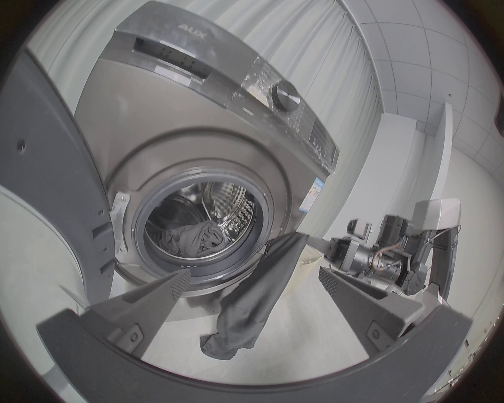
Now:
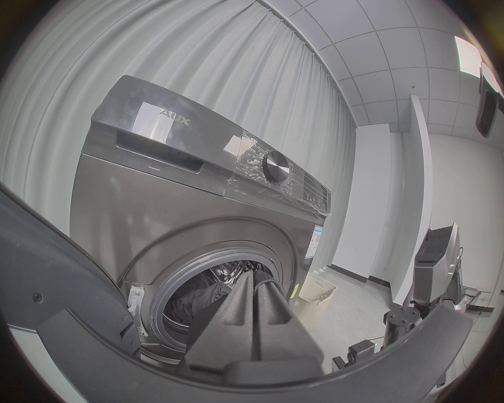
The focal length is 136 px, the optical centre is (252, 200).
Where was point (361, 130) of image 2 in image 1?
[386, 116]
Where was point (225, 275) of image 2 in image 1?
[218, 218]
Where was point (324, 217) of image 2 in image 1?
[328, 174]
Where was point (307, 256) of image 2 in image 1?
[301, 208]
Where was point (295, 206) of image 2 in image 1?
[300, 147]
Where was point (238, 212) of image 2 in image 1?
[238, 130]
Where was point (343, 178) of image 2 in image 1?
[356, 158]
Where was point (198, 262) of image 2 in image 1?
[188, 173]
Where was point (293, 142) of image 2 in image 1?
[313, 103]
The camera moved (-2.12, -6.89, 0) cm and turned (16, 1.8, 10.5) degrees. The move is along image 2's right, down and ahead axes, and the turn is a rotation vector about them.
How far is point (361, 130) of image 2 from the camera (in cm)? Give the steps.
In image 1: (386, 116)
Lens distortion: too large to triangulate
Depth ≈ 222.2 cm
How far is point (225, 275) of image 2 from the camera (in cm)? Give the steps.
In image 1: (218, 218)
Lens distortion: too large to triangulate
Depth ≈ 58.8 cm
